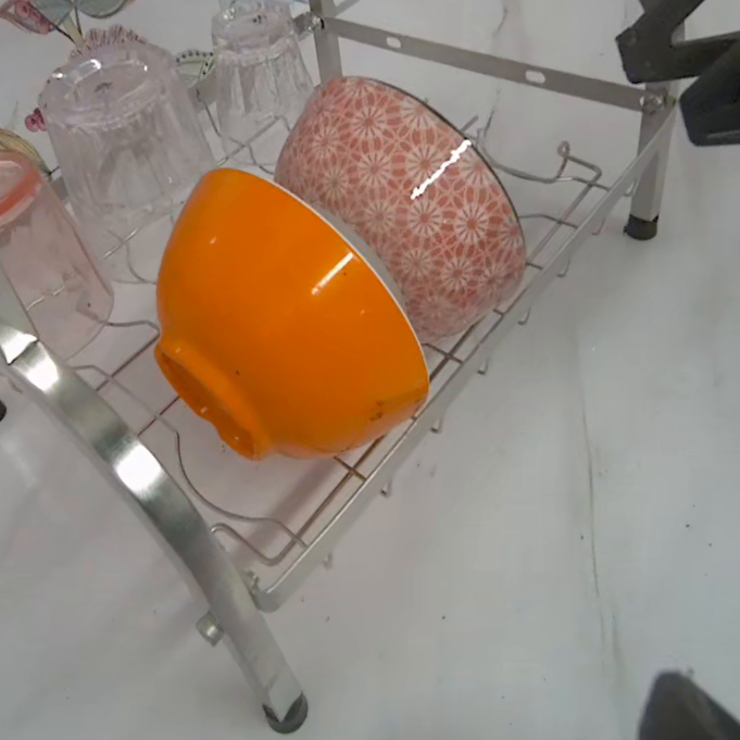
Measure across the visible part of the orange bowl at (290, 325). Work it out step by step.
Actual size ≈ 10.2 cm
Edge pixels: (174, 225), (387, 432)
Size in the image = √((387 - 174)² + (432 - 225)²) = 297 px
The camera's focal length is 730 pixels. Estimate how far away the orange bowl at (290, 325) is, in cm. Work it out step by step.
Distance from the camera = focal length · actual size / size in the image = 730 · 10.2 / 297 = 25.1 cm
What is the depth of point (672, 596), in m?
0.281
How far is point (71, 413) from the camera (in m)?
0.196
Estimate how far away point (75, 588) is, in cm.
33.0
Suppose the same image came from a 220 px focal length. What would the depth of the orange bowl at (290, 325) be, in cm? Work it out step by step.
Distance from the camera = focal length · actual size / size in the image = 220 · 10.2 / 297 = 7.6 cm
